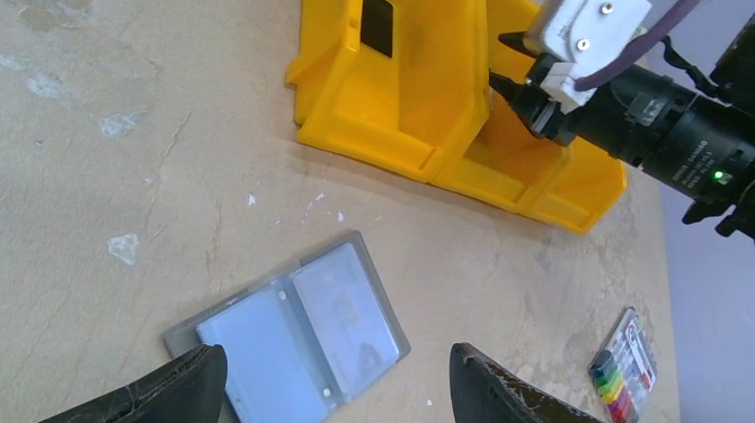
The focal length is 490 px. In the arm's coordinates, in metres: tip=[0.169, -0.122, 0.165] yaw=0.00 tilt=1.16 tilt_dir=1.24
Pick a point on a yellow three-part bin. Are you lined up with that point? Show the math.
Yellow three-part bin: at (388, 72)
Where the gripper would land if it went straight down: (173, 365)
Offset right in the image ≈ 0.153 m
Offset up in the image ≈ 0.246 m
Image right, in the arm's axes = (cos(yaw), sin(yaw)) = (cos(0.00), sin(0.00)) = (1.000, 0.000)
Image up, in the arm's axes = (-sin(yaw), cos(yaw)) = (0.000, 1.000)
Move = offset right * image right + offset up * image up = 0.153 * (1.000, 0.000) + 0.246 * (0.000, 1.000) = (0.153, 0.246) m
Goal = tip + move = (0.169, -0.122) + (0.153, 0.246) = (0.322, 0.124) m
Distance to move = sqrt(0.153^2 + 0.246^2) = 0.290 m
Lined up (within 0.02 m)? 0.290 >= 0.02, so no
